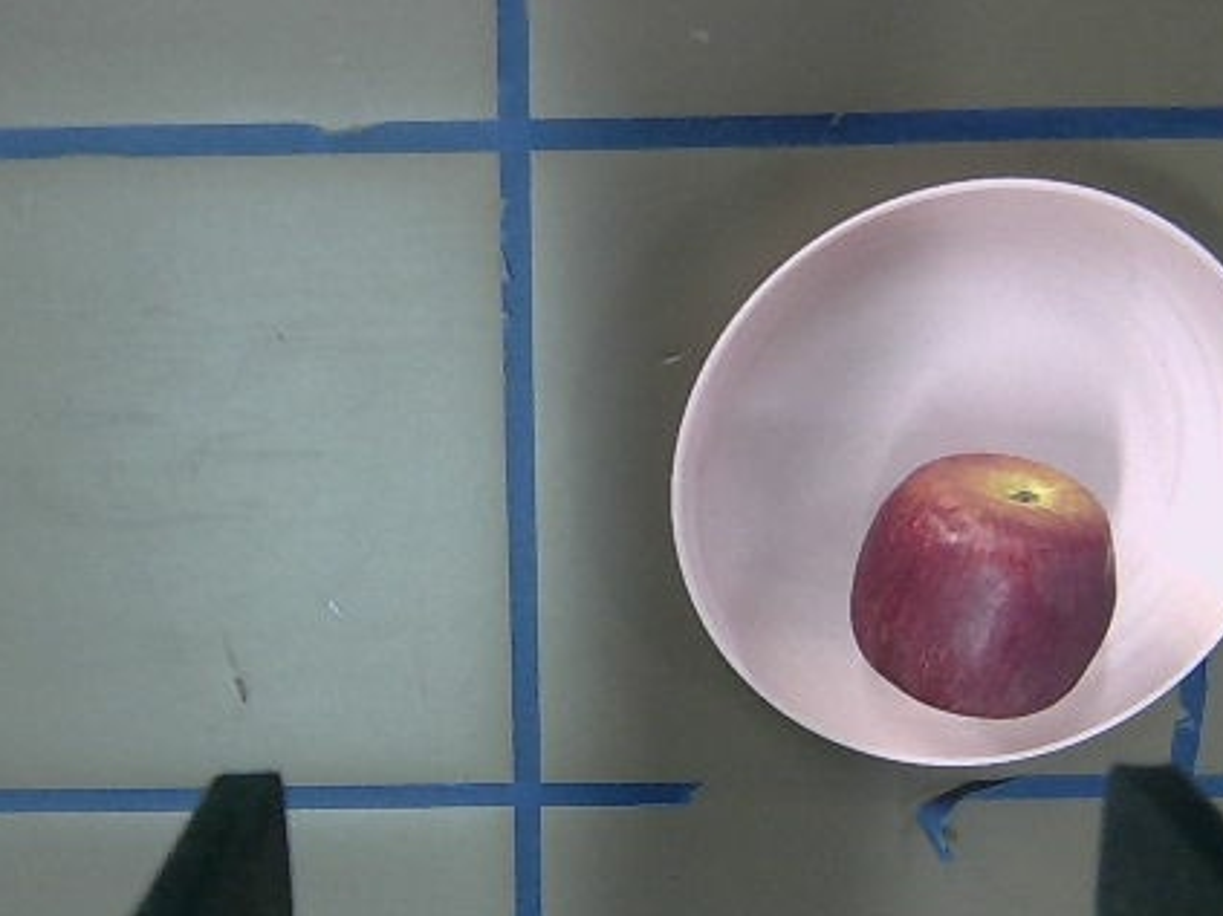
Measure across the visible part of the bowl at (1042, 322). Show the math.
True size ~ 19.6 cm
Endpoints: (981, 180), (981, 764)
Apparent size = 764 - 180 = 584 px
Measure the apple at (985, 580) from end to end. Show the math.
True size ~ 8.2 cm
Endpoints: (953, 712), (1017, 457)
Apparent size = sqrt((1017 - 953)**2 + (712 - 457)**2) = 263 px
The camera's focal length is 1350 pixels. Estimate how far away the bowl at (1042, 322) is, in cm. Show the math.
Depth = focal length * true size / apparent size = 1350 * 19.6 / 584 = 45.3 cm
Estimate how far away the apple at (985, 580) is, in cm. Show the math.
Depth = focal length * true size / apparent size = 1350 * 8.2 / 263 = 42.1 cm
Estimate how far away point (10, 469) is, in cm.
45.8
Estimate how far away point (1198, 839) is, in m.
0.125
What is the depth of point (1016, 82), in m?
0.418
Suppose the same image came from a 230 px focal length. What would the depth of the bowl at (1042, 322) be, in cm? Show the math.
Depth = focal length * true size / apparent size = 230 * 19.6 / 584 = 7.7 cm
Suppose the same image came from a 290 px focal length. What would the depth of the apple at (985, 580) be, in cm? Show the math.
Depth = focal length * true size / apparent size = 290 * 8.2 / 263 = 9.0 cm
